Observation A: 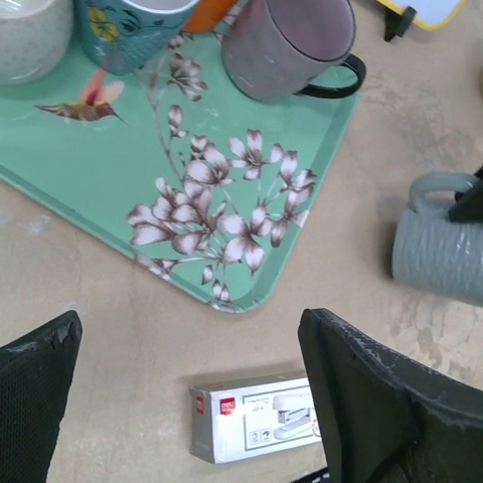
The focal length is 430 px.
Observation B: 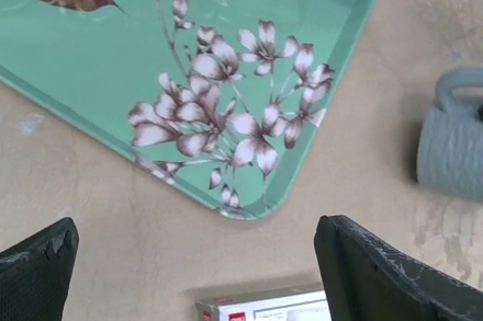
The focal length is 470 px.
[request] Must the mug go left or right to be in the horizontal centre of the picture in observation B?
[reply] Left
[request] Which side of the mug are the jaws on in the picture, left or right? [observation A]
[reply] Left
